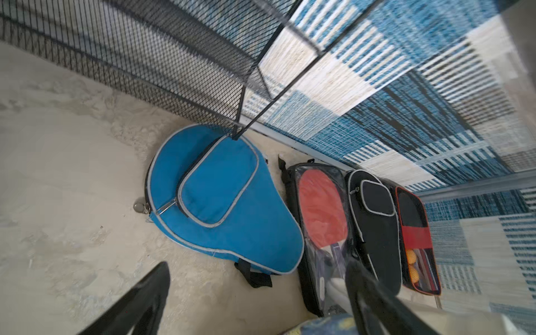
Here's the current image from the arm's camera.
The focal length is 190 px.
Q1. hmm, the blue cover seen at column 241, row 222... left of my hand or right? Use a full sentence.
A1. To bring the tool in line with the blue cover seen at column 241, row 222, nudge it left.

